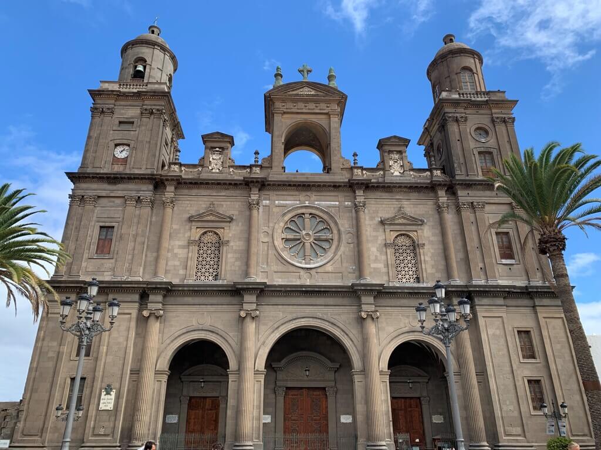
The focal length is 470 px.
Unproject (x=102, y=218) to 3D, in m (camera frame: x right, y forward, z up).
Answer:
(-10.14, 23.94, 0.35)

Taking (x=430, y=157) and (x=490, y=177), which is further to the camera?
(x=430, y=157)

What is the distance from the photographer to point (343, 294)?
74.3 ft

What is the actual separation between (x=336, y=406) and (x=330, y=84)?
18867mm

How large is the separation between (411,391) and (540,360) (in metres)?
6.29

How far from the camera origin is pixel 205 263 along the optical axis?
23703mm

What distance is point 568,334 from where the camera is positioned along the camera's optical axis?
2222 cm

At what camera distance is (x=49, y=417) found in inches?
772

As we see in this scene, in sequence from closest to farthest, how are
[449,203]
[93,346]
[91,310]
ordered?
[91,310] < [93,346] < [449,203]

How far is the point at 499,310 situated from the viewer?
22.4 metres

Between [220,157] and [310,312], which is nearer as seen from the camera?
[310,312]

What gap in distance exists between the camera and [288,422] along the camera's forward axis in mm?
22656

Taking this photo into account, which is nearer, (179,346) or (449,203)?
(179,346)

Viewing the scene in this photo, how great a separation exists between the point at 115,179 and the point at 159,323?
8.26 m

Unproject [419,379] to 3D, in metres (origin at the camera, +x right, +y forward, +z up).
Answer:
(6.10, 24.00, -7.97)

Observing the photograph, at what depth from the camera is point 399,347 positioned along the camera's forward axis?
82.0 feet

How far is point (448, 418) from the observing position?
23.1 meters

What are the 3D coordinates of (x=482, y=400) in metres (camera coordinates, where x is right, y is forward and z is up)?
(8.15, 20.91, -7.86)

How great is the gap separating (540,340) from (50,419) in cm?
2209

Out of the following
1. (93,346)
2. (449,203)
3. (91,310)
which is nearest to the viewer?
(91,310)

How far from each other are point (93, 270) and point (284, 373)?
35.0ft

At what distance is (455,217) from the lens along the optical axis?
82.8ft

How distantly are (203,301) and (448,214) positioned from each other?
1352 centimetres
